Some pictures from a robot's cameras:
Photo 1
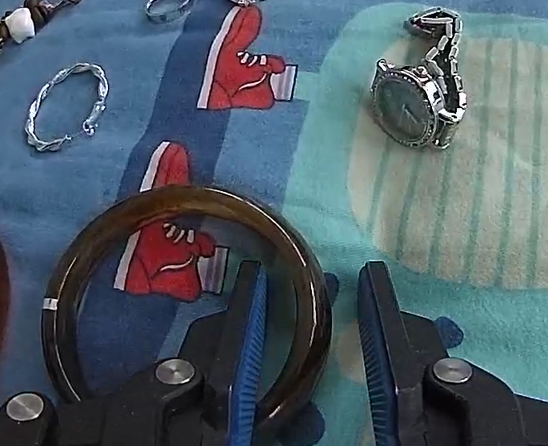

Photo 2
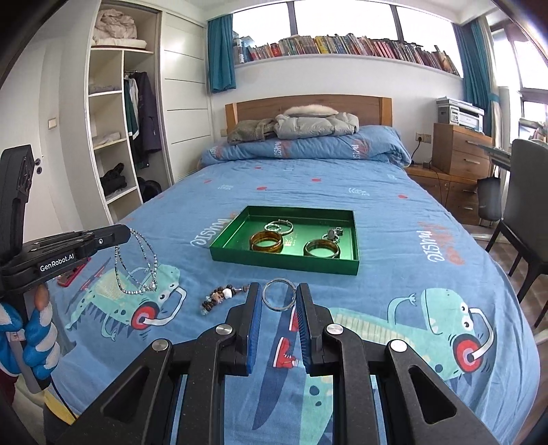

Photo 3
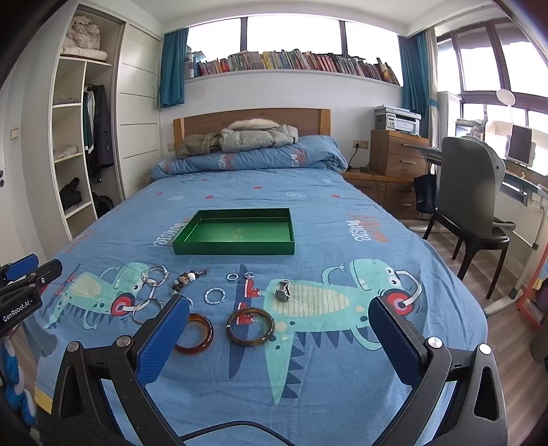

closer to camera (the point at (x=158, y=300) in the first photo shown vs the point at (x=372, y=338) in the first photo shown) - the point at (x=372, y=338) in the first photo shown
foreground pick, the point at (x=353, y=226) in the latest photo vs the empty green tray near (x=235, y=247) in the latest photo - the empty green tray near (x=235, y=247) in the latest photo
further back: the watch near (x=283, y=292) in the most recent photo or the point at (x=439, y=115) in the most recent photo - the point at (x=439, y=115) in the most recent photo
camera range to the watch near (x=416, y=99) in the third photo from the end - 12.6 cm
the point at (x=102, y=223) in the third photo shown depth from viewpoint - 72.6 cm
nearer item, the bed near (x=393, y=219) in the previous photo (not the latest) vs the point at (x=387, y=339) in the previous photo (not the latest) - the point at (x=387, y=339) in the previous photo (not the latest)
